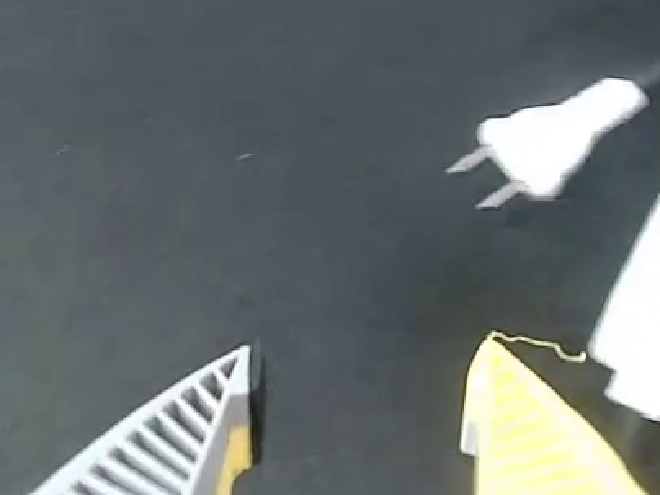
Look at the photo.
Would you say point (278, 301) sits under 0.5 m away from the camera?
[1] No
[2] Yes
2

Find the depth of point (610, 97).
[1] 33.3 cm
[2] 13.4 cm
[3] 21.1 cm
3

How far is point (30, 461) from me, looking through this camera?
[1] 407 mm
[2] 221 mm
2

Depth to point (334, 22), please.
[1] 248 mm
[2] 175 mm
1

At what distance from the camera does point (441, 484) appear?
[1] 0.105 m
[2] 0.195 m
2

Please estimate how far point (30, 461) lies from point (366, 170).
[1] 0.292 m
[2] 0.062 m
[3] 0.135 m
3

